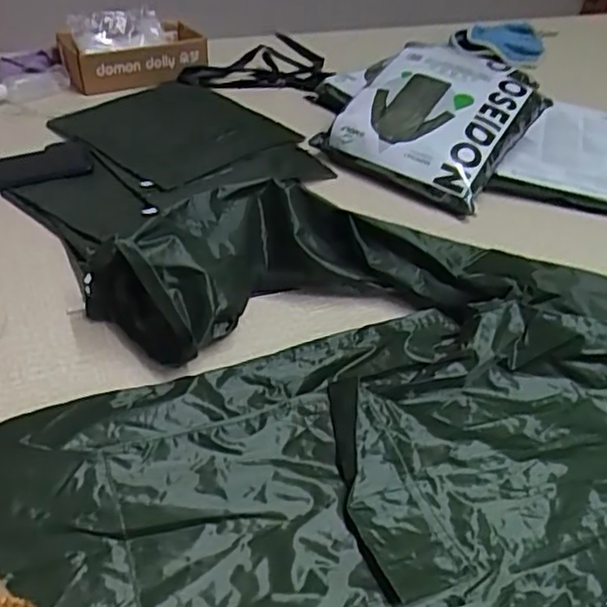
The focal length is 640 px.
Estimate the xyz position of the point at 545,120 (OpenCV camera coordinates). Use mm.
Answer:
(435, -328, 1146)

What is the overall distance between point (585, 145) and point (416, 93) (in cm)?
33.8

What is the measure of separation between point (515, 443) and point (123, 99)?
0.833 metres

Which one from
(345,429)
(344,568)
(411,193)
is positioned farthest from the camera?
(411,193)

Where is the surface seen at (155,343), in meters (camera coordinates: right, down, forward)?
(-0.139, 0.037, 0.601)

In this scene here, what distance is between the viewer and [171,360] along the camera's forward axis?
1.925ft

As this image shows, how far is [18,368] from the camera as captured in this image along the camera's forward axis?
0.576 metres

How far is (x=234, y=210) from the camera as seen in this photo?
646 millimetres

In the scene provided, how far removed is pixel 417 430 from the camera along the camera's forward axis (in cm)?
54.8

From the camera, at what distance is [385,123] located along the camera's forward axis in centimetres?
94.9

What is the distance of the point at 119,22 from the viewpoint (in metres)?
1.032

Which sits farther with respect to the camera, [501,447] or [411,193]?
[411,193]

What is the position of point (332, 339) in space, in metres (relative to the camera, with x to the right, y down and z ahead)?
(0.029, 0.035, 0.621)

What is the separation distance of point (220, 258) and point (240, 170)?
13.53 inches

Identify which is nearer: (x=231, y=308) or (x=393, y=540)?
(x=393, y=540)

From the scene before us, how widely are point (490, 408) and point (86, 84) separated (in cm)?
80.5

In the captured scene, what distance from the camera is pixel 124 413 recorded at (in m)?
0.514

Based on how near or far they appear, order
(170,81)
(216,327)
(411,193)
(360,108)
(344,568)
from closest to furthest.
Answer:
(344,568)
(216,327)
(411,193)
(360,108)
(170,81)

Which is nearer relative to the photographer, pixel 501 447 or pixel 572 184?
pixel 501 447

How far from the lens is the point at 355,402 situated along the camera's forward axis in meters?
0.547

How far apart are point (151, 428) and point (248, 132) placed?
583 mm

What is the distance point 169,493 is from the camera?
1.579 feet

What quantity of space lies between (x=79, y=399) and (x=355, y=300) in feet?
1.012
